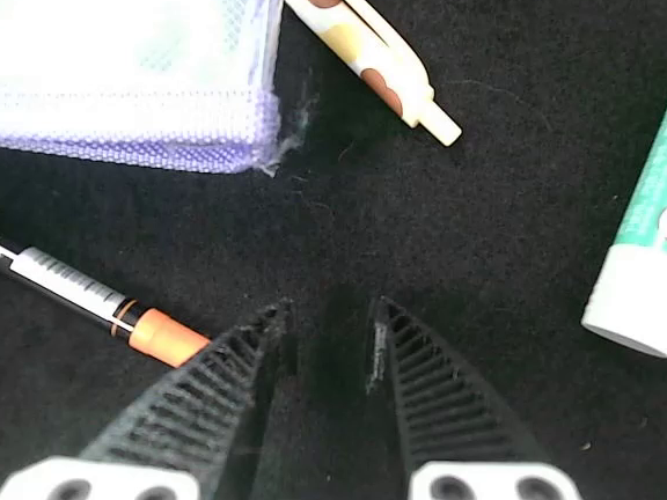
Question: From where this photo was taken, how far away is pixel (396, 239) (mm)?
Answer: 144

Question: What distance is pixel (363, 435) from the camera at (mm)?
Answer: 142

Question: Quick check: how far is pixel (300, 46) from pixel (396, 239) (mm)?
Answer: 61

Question: Not the pixel distance, the real one: how far is pixel (28, 438) from pixel (363, 435) (mm)?
Answer: 91

Question: What's the as-the-crow-flies distance from pixel (493, 309) to pixel (380, 144) (mm)?
Answer: 55

Question: So how far away from us is pixel (380, 144) in this picture (mm)?
Answer: 145

